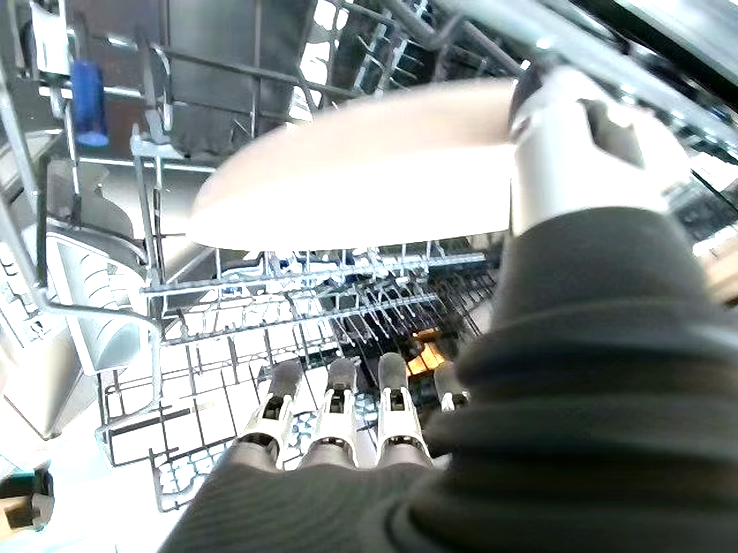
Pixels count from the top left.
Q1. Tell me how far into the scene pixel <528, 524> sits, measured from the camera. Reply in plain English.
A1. I'd say 4.8 centimetres.

